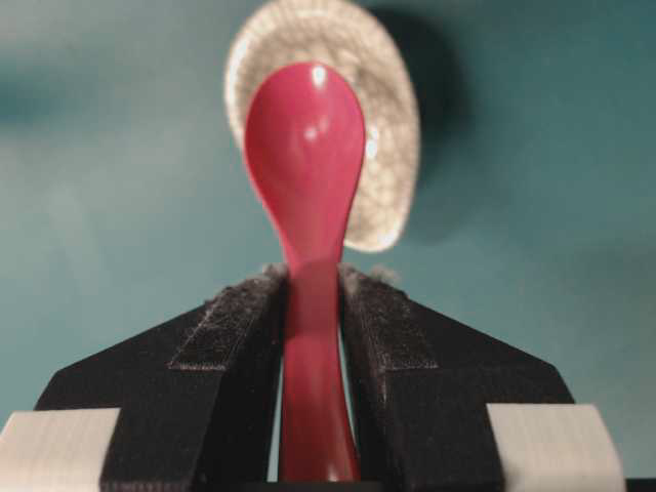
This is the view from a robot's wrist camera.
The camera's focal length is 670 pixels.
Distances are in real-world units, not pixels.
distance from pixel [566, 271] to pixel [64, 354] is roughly 220 millimetres
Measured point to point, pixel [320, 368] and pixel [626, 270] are 140 millimetres apart.
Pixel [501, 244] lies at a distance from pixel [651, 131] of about 62 millimetres.
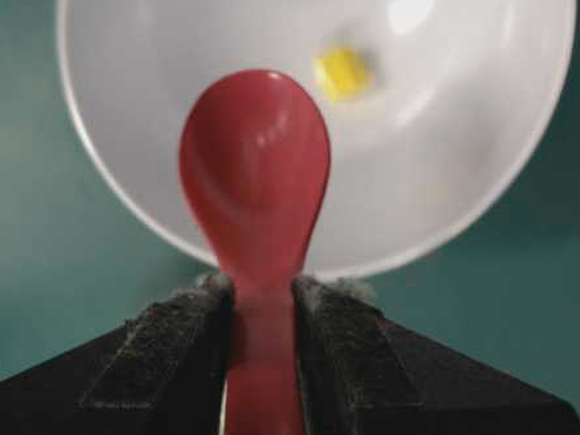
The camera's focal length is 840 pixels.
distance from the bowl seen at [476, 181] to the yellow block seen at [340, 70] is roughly 72 millimetres
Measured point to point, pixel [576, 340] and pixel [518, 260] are 35 millimetres apart.
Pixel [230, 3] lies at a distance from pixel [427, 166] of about 86 millimetres.
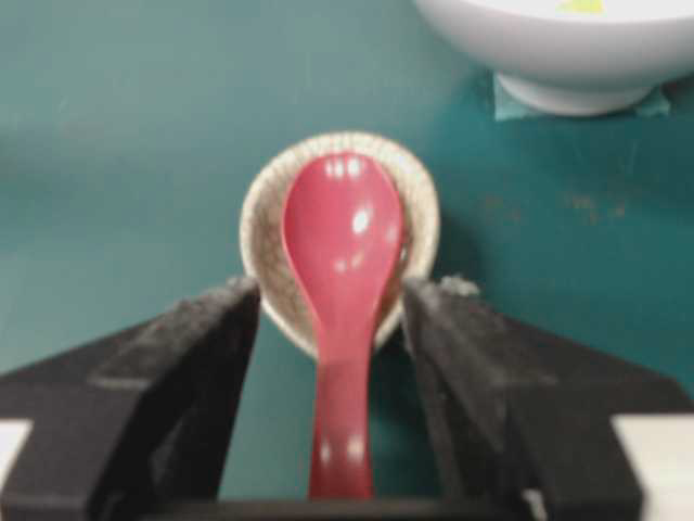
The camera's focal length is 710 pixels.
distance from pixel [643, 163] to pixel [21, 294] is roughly 231 millimetres
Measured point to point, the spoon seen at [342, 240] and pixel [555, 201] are 83 millimetres apart.
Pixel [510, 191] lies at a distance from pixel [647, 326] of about 70 millimetres.
